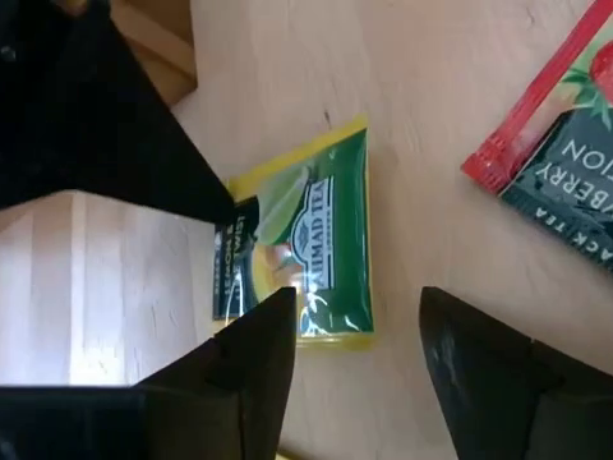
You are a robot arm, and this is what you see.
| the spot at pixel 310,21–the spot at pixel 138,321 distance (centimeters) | 14.2 |
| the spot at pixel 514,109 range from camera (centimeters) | 10.2 |
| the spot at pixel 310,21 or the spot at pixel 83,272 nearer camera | spot at pixel 310,21 |
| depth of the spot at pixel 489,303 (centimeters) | 9.9 |
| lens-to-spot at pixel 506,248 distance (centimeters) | 9.9 |
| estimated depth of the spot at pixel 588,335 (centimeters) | 8.6 |
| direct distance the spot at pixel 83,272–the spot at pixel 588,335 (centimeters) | 22.0 |
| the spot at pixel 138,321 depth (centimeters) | 18.2 |
